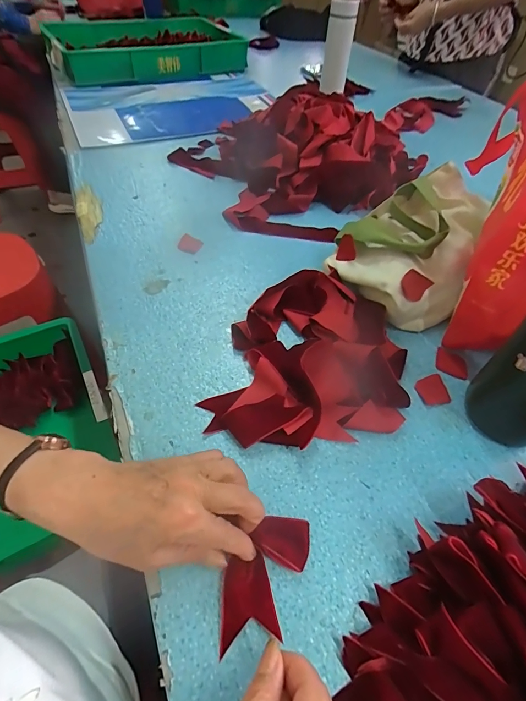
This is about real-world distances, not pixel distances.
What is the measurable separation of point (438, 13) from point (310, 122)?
783 mm

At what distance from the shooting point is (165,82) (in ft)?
3.400

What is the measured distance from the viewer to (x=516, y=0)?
3.432ft

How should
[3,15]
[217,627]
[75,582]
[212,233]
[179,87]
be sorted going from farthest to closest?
[3,15] → [179,87] → [212,233] → [75,582] → [217,627]

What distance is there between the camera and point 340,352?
386mm

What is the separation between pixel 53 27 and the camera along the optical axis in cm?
113.9

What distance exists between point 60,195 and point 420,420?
2066mm

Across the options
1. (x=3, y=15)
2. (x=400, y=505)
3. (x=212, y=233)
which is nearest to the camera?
(x=400, y=505)

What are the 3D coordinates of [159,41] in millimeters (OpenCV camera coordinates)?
(-313, -931, 1094)

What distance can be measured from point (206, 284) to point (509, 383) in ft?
1.214

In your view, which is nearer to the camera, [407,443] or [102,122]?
[407,443]

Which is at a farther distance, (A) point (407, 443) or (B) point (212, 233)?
(B) point (212, 233)

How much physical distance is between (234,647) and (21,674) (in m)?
0.130

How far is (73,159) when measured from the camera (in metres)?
0.730

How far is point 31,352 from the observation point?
0.662m

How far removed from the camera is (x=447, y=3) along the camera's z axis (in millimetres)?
1047

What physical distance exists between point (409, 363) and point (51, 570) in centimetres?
45.9

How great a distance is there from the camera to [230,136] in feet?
2.706

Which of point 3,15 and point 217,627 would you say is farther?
point 3,15

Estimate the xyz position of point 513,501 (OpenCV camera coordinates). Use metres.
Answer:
(0.191, 0.115, 0.276)

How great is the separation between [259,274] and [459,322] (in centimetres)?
26.3

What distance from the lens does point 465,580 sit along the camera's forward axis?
252 mm

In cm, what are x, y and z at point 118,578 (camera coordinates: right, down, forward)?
(-16.0, 25.2, 40.1)
